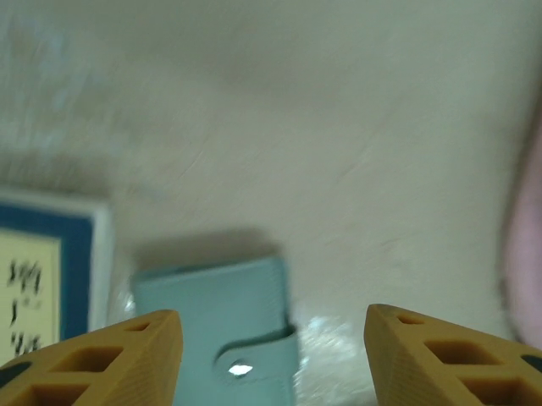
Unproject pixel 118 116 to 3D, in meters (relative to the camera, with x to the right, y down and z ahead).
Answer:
(-0.070, -0.040, 0.153)

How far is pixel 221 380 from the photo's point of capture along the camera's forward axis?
0.167 meters

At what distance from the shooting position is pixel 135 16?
0.146 meters

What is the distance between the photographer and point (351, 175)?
7.09 inches

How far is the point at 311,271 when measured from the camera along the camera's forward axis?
0.614 feet

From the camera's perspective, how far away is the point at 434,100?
0.180 metres

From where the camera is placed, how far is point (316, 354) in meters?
0.199

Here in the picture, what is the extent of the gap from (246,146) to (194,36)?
56 mm

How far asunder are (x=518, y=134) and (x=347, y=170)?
10.9 centimetres

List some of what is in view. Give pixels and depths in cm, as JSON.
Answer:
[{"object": "green wallet", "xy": [216, 325], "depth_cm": 16.2}, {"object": "blue book", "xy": [38, 271], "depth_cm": 14.0}]

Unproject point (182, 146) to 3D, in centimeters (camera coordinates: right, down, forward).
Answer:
(-4.2, -2.6, 16.1)

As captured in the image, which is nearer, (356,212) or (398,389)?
(398,389)

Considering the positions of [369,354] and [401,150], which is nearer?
[369,354]

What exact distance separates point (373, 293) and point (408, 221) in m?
0.048

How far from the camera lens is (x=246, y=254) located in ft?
0.585

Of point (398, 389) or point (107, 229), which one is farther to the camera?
point (107, 229)

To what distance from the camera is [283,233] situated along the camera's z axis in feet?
0.590

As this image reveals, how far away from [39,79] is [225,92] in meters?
0.082
